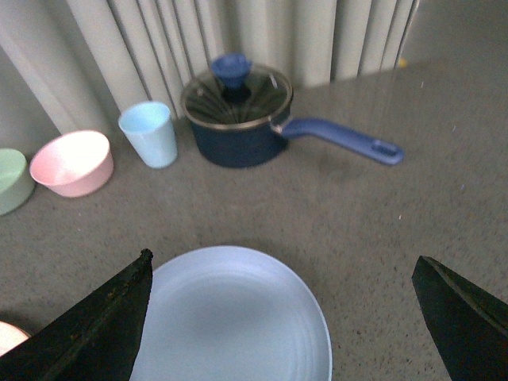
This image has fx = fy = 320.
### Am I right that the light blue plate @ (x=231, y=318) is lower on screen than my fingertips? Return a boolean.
true

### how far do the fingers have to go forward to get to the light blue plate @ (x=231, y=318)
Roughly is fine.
about 15 centimeters

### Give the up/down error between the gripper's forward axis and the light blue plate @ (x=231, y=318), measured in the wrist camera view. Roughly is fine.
21 centimeters down

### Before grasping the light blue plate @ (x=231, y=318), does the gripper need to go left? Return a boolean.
true

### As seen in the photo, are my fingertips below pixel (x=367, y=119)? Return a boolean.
true

